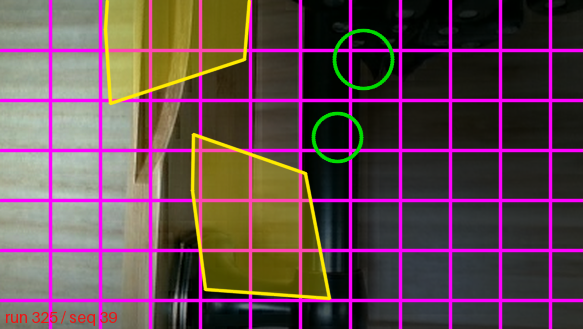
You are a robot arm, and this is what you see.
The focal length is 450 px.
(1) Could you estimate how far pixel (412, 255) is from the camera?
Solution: About 0.213 meters.
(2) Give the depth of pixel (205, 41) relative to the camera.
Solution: About 0.183 meters.
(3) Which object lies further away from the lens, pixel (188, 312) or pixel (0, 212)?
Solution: Pixel (0, 212).
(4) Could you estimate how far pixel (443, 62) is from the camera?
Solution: About 0.218 meters.
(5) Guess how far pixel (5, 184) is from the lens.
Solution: About 0.270 meters.
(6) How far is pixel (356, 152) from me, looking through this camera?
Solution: About 0.168 meters.
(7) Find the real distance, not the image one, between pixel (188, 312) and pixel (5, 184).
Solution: About 0.182 meters.
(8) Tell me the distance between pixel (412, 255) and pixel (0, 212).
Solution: About 0.235 meters.
